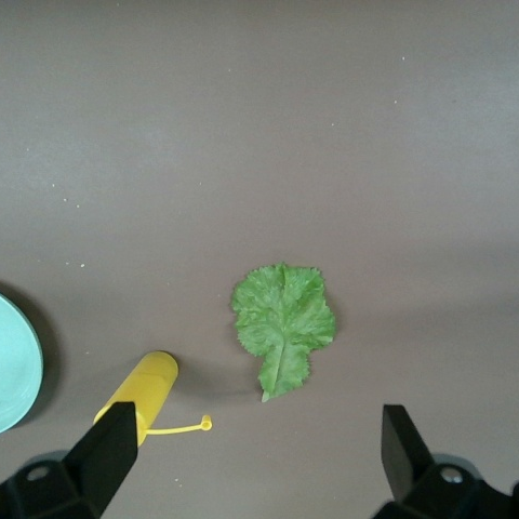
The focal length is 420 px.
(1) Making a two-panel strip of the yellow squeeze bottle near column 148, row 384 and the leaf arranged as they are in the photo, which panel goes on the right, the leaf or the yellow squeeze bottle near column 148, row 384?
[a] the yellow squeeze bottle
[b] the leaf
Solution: b
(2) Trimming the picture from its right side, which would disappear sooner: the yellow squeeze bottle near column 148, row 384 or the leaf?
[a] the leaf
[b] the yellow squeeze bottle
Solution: a
